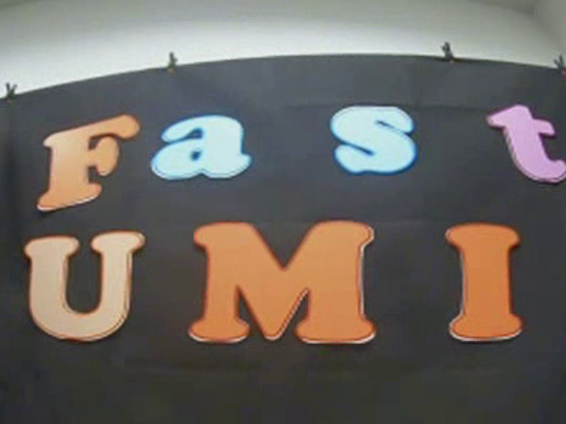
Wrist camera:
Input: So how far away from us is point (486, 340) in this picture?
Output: The depth is 91.6cm.
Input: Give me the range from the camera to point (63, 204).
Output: It's roughly 126.3cm from the lens.
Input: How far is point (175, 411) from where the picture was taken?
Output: Estimated at 97.6cm.
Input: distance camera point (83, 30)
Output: Roughly 169.3cm from the viewpoint.
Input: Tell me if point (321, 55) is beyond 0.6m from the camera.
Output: yep
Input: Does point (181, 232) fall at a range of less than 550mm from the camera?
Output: nope
